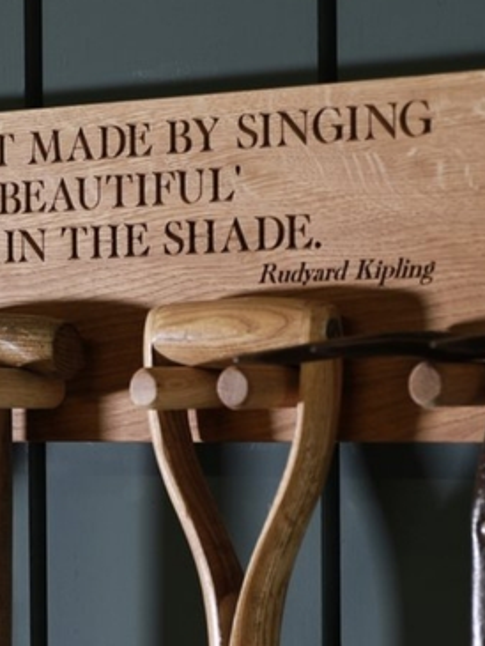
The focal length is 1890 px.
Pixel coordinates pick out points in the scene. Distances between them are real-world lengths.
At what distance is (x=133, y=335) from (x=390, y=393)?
165mm

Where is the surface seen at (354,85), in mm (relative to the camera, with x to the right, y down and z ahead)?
(64, -136, 1119)

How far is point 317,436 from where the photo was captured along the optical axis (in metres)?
1.06

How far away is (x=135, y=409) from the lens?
1.15 metres

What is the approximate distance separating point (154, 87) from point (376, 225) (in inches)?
7.1

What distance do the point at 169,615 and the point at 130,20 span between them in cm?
37

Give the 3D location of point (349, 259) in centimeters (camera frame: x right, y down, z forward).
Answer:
(6, -4, 112)

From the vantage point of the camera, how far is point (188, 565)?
1177 millimetres

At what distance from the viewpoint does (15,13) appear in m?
1.23

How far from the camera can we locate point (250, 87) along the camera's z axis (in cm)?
118

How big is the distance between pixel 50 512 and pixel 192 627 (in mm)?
118

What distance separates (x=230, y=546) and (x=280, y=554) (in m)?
0.05

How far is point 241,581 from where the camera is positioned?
42.7 inches

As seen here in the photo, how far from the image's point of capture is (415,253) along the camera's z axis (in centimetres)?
111

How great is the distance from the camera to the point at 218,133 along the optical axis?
1.15m

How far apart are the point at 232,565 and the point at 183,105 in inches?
11.0

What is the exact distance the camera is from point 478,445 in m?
1.11

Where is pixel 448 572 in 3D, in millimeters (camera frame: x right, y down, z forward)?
(122, 147, 1120)
